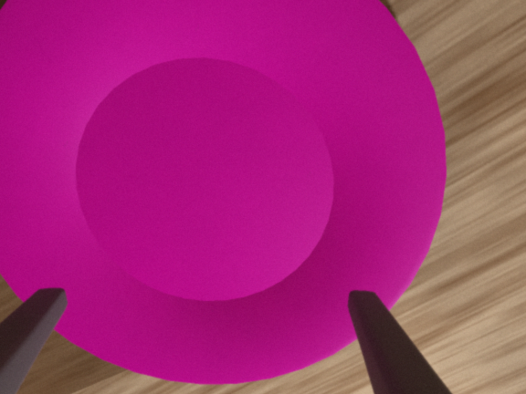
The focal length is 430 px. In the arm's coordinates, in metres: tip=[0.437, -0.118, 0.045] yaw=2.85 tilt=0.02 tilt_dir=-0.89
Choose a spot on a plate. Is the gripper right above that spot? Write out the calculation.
Plate: pixel (202, 173)
Going straight down, the gripper lands at: (230, 178)
Error right in the image ~ -0.012 m
Error up in the image ~ 0.002 m
Image right, in the arm's axes = (cos(yaw), sin(yaw)) = (cos(2.85), sin(2.85)) = (-0.958, 0.287)
Image up, in the arm's axes = (-sin(yaw), cos(yaw)) = (-0.287, -0.958)
Move = error right * image right + error up * image up = -0.012 * (-0.958, 0.287) + 0.002 * (-0.287, -0.958) = (0.011, -0.005) m
Goal = tip + move = (0.437, -0.118) + (0.011, -0.005) = (0.448, -0.123) m
Length of the move = sqrt(0.011**2 + (-0.005)**2) = 0.012 m
Lined up (within 0.02 m)? 0.012 < 0.02, so yes
